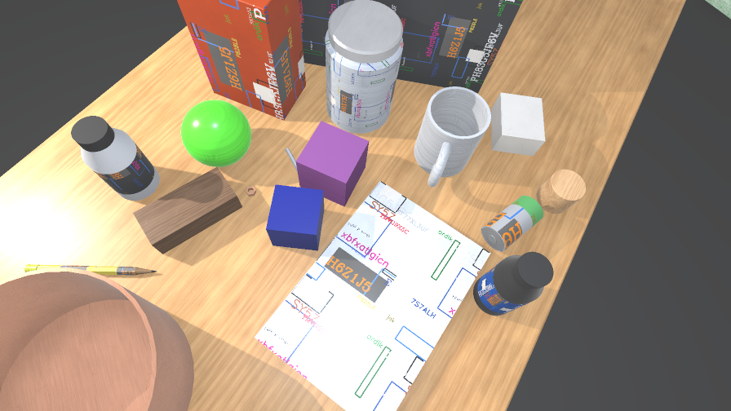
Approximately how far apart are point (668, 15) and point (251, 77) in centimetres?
63.7

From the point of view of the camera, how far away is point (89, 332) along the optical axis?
37.9 cm

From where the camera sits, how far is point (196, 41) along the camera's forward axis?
0.431 meters

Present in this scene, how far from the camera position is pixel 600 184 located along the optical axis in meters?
0.491

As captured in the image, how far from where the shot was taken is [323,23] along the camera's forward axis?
47.3cm

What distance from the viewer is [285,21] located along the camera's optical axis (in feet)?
1.312

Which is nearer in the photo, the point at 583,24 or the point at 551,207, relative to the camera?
the point at 551,207

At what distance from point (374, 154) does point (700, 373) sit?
1.372 meters

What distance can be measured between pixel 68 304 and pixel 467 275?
381 mm

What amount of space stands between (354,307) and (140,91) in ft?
1.215

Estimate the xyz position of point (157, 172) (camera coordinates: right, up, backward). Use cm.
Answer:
(-22.9, 3.6, -45.0)

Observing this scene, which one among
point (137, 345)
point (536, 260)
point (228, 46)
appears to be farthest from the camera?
point (228, 46)

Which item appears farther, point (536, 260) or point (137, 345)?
point (137, 345)

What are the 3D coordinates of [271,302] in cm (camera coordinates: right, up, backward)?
(-9.4, -9.6, -40.7)

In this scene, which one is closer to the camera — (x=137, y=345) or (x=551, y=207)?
(x=137, y=345)

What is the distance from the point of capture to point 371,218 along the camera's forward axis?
438mm

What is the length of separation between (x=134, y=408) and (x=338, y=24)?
394 millimetres

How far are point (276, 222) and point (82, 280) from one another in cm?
16.3

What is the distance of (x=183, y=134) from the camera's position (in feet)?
1.370

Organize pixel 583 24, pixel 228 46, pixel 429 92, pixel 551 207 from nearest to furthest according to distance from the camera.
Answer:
1. pixel 228 46
2. pixel 551 207
3. pixel 429 92
4. pixel 583 24

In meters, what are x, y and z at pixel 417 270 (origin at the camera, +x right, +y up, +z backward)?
(0.053, -0.066, -0.418)

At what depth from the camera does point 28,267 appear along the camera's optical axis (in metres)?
0.396

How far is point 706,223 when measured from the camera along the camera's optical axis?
145.2 centimetres
